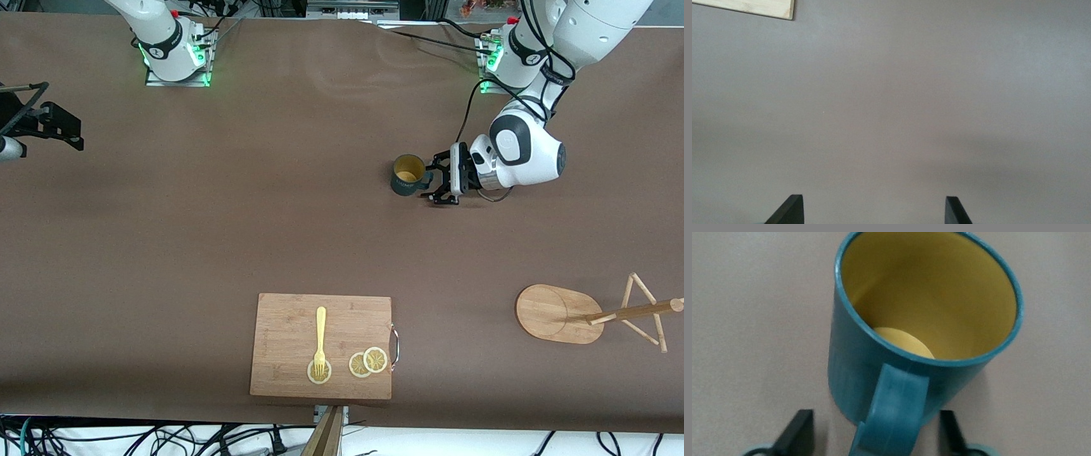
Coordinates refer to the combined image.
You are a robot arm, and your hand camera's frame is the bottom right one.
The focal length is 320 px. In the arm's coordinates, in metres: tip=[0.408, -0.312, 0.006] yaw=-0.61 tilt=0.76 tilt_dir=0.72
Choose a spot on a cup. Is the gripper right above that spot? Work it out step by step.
Cup: pixel (917, 342)
Going straight down, the gripper lands at: (876, 423)
Offset right in the image ≈ 0.028 m
Offset up in the image ≈ 0.059 m
Image right, in the arm's axes = (cos(yaw), sin(yaw)) = (cos(-0.61), sin(-0.61)) = (0.820, -0.573)
Image up, in the arm's axes = (-sin(yaw), cos(yaw)) = (0.573, 0.820)
Move = offset right × image right + offset up × image up = 0.028 × (0.820, -0.573) + 0.059 × (0.573, 0.820) = (0.057, 0.032) m
New position = tip + move = (0.408, -0.312) + (0.057, 0.032) = (0.465, -0.280) m
Length of the move = √(0.057² + 0.032²) = 0.065 m
Lined up (within 0.02 m)? 0.065 ≥ 0.02, so no
